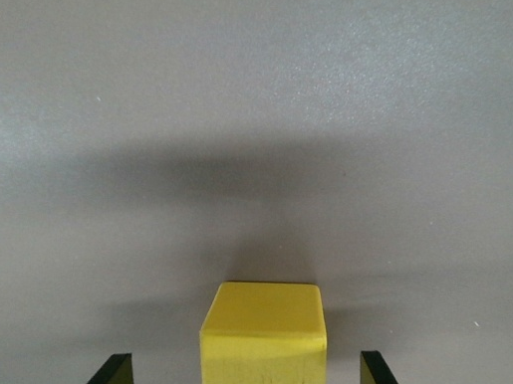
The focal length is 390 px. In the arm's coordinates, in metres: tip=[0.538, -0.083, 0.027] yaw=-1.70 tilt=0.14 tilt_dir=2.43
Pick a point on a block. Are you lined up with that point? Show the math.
Block: at (265, 372)
Spot straight below the gripper: (246, 359)
Gap right in the picture ≈ 0.010 m
Gap up in the picture ≈ 0.003 m
Picture right, in the arm's axes = (cos(yaw), sin(yaw)) = (cos(-1.70), sin(-1.70)) = (-0.129, -0.992)
Picture up, in the arm's axes = (-sin(yaw), cos(yaw)) = (0.992, -0.129)
Move = gap right × picture right + gap up × picture up = 0.010 × (-0.129, -0.992) + 0.003 × (0.992, -0.129) = (0.002, -0.010) m
Target = tip + move = (0.538, -0.083) + (0.002, -0.010) = (0.540, -0.093) m
Length of the move = √(0.002² + (-0.010)²) = 0.010 m
Lined up (within 0.02 m)? 0.010 < 0.02, so yes
